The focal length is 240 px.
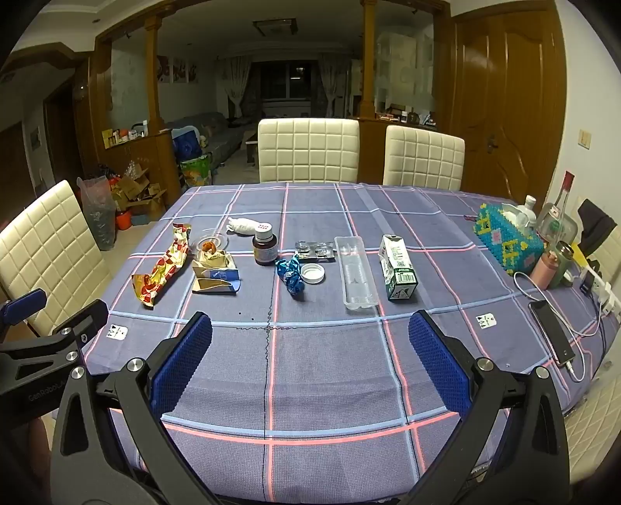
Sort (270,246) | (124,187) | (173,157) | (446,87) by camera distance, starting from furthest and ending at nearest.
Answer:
(173,157), (124,187), (446,87), (270,246)

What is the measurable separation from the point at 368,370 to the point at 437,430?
0.125 meters

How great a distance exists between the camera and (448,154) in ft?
2.776

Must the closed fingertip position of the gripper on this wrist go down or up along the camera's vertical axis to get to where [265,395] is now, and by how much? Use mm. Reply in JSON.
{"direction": "down", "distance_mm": 135}

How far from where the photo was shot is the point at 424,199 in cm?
68.9

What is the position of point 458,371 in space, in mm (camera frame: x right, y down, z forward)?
(52, 43, 64)

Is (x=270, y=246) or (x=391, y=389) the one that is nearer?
(x=391, y=389)

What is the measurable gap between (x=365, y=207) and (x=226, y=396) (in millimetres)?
551

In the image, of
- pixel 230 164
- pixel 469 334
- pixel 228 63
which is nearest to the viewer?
pixel 469 334

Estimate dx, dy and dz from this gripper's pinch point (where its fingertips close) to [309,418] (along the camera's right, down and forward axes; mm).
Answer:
(-1, 152, 88)

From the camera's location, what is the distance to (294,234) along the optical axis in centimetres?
51.8

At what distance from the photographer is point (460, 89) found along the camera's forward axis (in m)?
1.441

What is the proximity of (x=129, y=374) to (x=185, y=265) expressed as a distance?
412 millimetres

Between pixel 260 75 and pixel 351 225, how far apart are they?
243.56 inches

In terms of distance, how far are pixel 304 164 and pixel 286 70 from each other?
5.686 m

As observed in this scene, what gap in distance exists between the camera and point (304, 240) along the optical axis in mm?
500

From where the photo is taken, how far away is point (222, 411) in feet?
0.707

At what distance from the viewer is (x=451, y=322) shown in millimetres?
321

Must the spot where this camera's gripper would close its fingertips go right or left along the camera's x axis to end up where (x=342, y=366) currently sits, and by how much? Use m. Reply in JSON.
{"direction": "right", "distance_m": 0.039}

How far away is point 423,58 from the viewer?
164.2 cm

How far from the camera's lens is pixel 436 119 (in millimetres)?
1880

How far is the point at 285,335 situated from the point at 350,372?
0.330ft

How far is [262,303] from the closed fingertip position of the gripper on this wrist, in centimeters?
24.5

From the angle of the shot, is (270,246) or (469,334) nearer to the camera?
(469,334)

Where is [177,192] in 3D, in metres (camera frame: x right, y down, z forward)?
(-1.438, -0.613, 2.270)

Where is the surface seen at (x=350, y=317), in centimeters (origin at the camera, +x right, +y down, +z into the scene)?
(5.9, 10.1, 33.8)

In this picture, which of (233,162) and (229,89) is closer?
(233,162)
